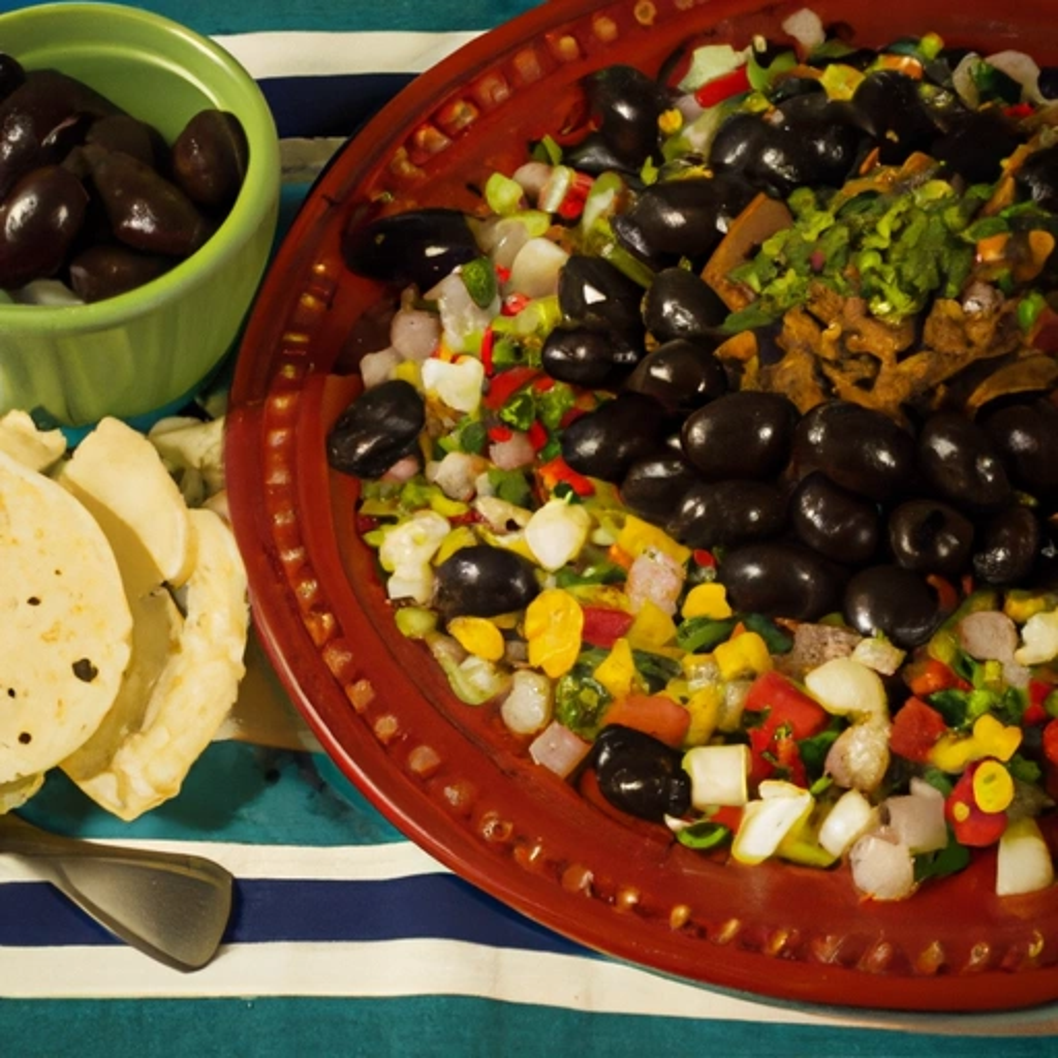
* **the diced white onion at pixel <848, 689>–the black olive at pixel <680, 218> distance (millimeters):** 91
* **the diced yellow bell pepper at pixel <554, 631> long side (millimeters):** 16
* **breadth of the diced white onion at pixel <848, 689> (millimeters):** 10
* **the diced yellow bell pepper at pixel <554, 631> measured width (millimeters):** 10
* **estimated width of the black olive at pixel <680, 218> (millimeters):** 15
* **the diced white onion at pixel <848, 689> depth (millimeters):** 373
